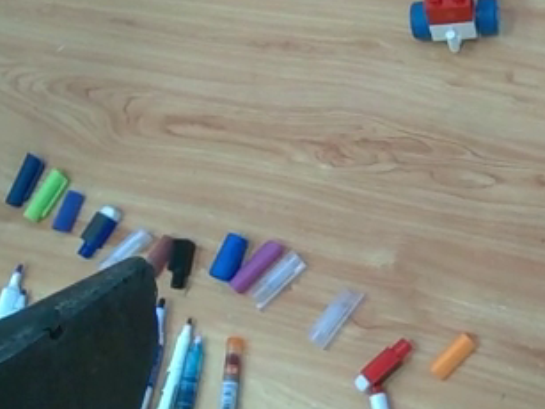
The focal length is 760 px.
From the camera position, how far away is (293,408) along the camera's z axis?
48.2 centimetres

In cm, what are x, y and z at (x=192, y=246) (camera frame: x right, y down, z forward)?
(-5.2, 2.8, 54.6)

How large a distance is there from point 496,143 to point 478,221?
0.058 meters

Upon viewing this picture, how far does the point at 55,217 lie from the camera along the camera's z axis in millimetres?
602

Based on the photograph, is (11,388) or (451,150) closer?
(11,388)

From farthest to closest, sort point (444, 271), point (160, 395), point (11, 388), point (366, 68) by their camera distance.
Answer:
point (366, 68)
point (160, 395)
point (444, 271)
point (11, 388)

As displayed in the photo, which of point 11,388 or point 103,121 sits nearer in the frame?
point 11,388

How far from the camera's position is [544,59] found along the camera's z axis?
20.11 inches

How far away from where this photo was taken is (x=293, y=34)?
596mm

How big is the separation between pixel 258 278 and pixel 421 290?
111 mm

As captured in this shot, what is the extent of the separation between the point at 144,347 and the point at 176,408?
36.9 centimetres

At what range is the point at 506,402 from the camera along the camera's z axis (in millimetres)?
435

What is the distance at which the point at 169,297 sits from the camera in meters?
0.544

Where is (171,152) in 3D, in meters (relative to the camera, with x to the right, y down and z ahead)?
(-0.072, -0.040, 0.592)

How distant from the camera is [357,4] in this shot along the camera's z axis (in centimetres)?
58.6

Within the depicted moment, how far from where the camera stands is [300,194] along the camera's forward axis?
53.8cm

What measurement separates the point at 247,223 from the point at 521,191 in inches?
7.48

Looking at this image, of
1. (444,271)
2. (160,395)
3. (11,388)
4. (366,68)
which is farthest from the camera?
(366,68)

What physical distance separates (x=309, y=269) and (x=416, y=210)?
0.266 feet

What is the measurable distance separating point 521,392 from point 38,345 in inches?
15.00

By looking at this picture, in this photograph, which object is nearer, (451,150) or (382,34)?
(451,150)

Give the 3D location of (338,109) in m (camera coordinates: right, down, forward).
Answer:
(0.050, -0.069, 0.554)

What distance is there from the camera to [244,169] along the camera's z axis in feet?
1.847
